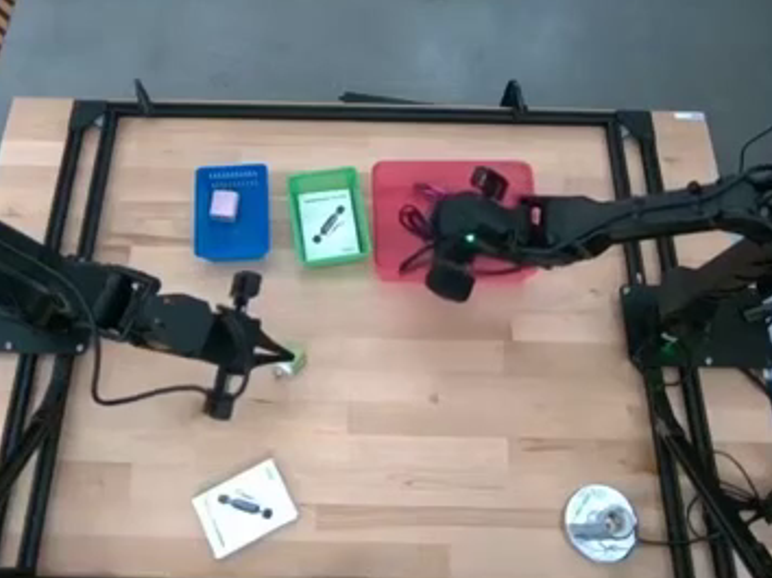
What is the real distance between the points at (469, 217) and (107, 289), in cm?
42.2
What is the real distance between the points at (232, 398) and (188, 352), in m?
0.077
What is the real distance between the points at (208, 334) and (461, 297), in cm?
35.0
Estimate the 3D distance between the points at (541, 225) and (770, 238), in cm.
23.2
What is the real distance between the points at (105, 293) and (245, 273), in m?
0.167
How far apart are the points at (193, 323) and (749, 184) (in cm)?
58.8
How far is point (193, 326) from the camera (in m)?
0.743
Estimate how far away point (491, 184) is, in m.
0.955
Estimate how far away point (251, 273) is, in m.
0.857
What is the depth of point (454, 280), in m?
0.946
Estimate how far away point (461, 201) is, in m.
0.840
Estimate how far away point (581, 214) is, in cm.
79.2
